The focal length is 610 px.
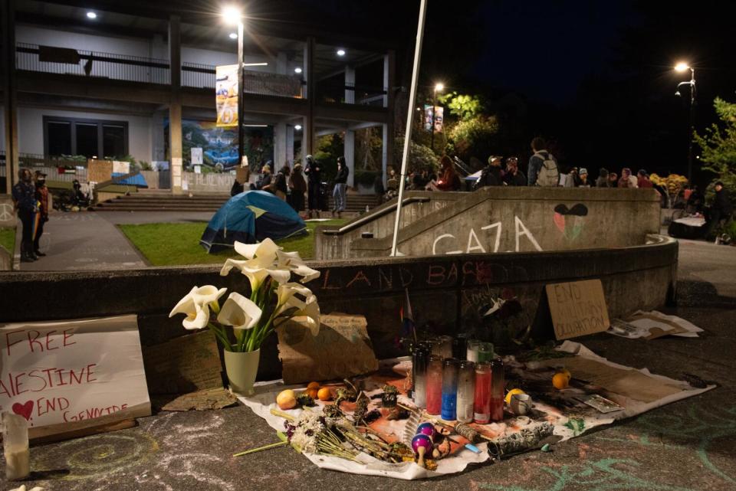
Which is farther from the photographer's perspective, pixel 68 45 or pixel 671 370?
pixel 68 45

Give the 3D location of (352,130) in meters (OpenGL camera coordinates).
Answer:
(-0.93, 6.79, -36.03)

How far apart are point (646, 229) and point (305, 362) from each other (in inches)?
331

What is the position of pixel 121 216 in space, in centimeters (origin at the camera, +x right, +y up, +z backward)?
(-886, 105, -2192)

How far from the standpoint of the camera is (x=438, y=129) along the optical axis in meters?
37.3

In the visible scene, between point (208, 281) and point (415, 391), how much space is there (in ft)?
5.77

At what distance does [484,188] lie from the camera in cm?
992

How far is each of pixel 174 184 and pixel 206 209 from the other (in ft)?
10.7

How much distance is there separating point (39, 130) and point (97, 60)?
4.98 meters

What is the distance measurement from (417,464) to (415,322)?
2313mm

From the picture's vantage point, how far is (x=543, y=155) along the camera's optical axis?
433 inches

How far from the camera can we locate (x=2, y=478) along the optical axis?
3.25m

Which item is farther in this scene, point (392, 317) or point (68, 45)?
point (68, 45)

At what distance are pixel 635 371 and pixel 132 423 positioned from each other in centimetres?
409

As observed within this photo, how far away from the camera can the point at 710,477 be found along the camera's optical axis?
3396 millimetres

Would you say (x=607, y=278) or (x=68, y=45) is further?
(x=68, y=45)

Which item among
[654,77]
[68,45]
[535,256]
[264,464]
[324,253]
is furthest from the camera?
[654,77]

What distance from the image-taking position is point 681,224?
20.3m

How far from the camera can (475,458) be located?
356 centimetres

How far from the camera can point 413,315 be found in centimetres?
562

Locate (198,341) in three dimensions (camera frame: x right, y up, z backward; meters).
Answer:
(-1.28, -0.72, -4.60)

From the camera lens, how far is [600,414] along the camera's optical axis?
14.0 ft

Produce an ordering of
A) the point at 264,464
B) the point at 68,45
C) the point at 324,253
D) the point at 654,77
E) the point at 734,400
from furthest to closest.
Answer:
the point at 654,77 > the point at 68,45 > the point at 324,253 > the point at 734,400 > the point at 264,464
